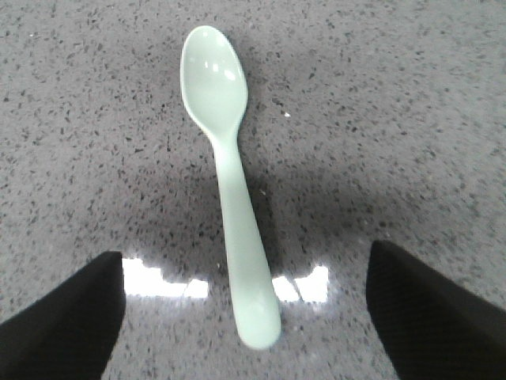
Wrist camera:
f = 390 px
Question: How far forward must the end effector still travel before its fingertips draw level with the spoon in cm?
Answer: 9.9 centimetres in the pointing direction.

Question: need to line the fingers up with the spoon, which way, left or right?
Answer: Easy: left.

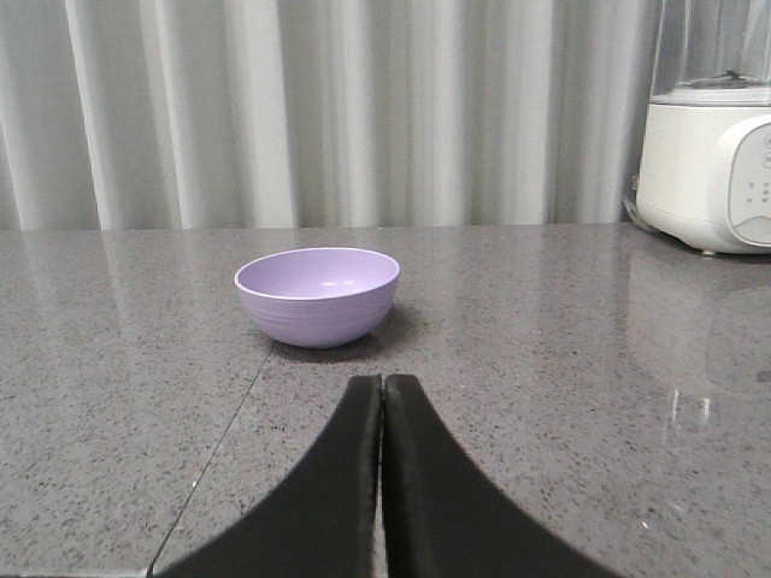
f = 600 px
Question: How far forward must the end effector still travel before its fingertips draw level with the bowl in cm?
Answer: 40.1 centimetres in the pointing direction.

Question: need to line the fingers up with the bowl, which way, left or right?
Answer: Easy: left.

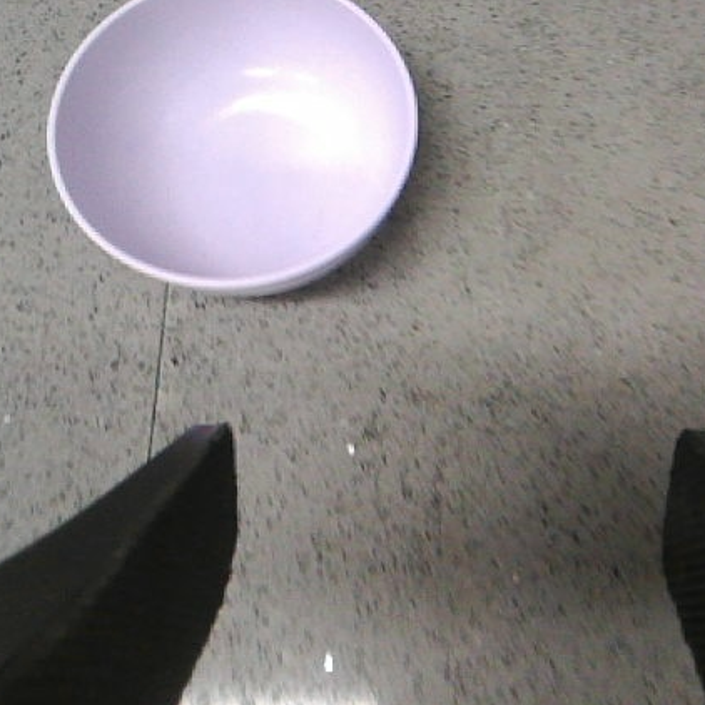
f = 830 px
Question: How far forward must the end effector still travel before its fingertips draw level with the bowl in cm?
Answer: 25.8 centimetres in the pointing direction.

Question: need to line the fingers up with the bowl, which way, left or right?
Answer: Easy: left.

